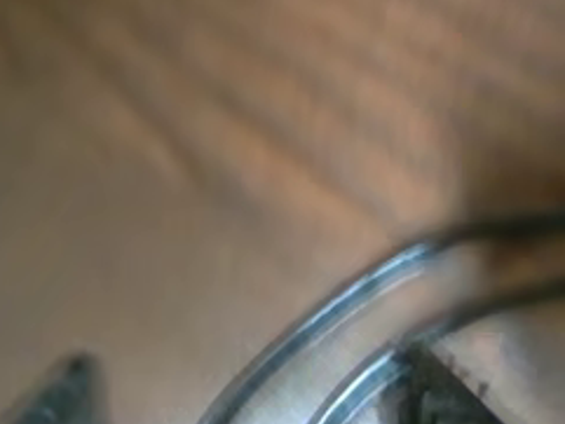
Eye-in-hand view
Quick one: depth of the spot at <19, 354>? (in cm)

20.9cm or so.

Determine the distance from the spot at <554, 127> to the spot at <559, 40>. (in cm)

About 2.0cm, straight-line.

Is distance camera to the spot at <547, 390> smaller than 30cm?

yes

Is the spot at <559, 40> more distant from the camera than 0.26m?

no

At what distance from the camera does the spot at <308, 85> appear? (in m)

About 0.190m.

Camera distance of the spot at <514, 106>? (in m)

It's roughly 0.173m from the lens.

